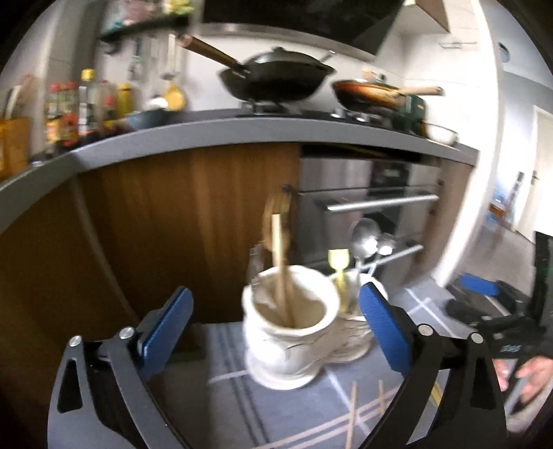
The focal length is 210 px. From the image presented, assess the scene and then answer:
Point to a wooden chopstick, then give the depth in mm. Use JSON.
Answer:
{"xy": [280, 269], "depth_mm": 210}

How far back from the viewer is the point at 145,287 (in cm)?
43.8

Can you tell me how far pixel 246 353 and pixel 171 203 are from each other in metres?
0.299

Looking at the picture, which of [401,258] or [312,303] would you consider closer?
[312,303]

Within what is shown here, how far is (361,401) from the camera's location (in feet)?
0.653

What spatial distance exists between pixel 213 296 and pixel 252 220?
0.237 meters

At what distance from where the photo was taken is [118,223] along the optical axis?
34.9cm

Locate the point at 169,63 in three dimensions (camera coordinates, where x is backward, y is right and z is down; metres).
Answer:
(-0.577, -0.428, -0.659)

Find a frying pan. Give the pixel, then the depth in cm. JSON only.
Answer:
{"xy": [373, 93], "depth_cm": 58.5}

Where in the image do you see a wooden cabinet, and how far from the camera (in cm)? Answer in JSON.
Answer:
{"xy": [173, 225], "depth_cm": 39.7}

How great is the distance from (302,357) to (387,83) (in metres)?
1.431

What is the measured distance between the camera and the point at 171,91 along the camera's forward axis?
65.3cm

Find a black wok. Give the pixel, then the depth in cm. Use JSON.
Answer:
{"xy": [277, 79], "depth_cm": 47.8}

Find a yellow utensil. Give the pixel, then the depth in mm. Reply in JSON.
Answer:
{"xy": [338, 259], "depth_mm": 253}

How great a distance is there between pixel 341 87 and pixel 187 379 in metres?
0.938

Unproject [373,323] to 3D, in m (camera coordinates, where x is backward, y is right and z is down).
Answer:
(-0.092, 0.049, 0.048)

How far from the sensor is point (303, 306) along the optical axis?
21.4cm

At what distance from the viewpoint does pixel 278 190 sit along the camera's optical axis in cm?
44.3

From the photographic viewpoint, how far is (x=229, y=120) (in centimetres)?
31.6

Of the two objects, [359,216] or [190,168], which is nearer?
[190,168]

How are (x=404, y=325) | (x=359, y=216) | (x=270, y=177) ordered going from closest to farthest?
(x=404, y=325) < (x=270, y=177) < (x=359, y=216)

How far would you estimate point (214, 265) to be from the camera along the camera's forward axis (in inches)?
18.89
